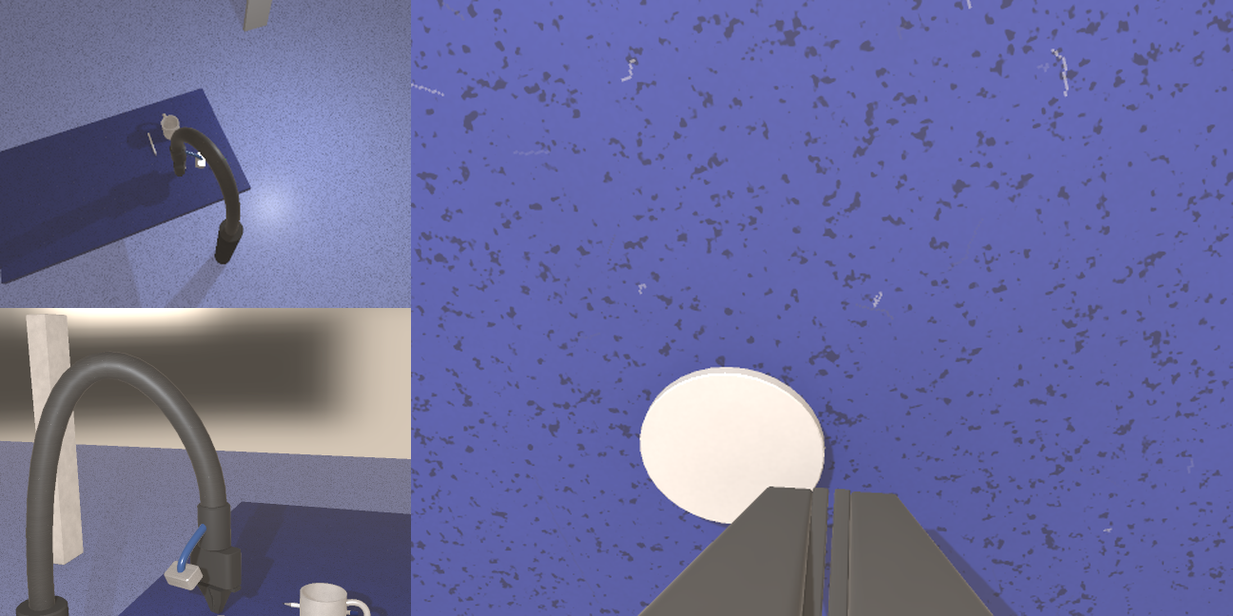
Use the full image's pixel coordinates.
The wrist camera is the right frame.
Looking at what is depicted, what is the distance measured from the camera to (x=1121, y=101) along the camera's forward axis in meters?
0.087

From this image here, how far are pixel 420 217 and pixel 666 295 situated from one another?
0.103ft

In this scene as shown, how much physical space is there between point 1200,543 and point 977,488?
0.111ft

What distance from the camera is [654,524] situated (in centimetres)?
11.8

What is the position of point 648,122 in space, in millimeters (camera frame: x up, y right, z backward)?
(21, -20, -91)

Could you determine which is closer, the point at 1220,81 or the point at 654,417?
the point at 1220,81

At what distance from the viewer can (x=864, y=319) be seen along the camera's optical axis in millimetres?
100

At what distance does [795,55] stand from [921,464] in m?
0.058

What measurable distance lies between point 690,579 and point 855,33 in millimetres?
61

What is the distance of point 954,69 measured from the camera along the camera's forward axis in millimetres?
86

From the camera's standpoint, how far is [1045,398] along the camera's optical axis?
0.342ft

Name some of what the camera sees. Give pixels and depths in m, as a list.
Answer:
- coin (730,441): 0.108 m

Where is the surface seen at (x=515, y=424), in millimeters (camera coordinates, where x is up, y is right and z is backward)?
(-16, -43, -111)

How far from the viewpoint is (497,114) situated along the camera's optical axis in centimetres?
9.1

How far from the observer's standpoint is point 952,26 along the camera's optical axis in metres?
0.084

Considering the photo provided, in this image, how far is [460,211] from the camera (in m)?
0.097
